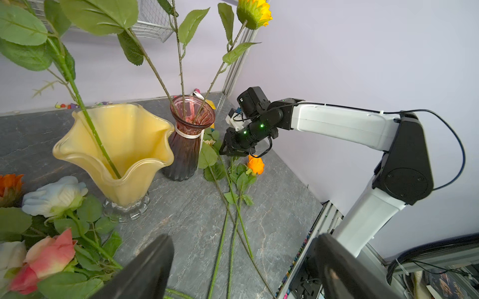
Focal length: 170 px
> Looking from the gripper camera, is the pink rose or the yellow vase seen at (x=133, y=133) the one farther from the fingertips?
the pink rose
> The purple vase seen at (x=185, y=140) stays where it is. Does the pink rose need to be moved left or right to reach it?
right
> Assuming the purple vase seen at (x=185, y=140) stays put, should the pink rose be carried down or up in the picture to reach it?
up
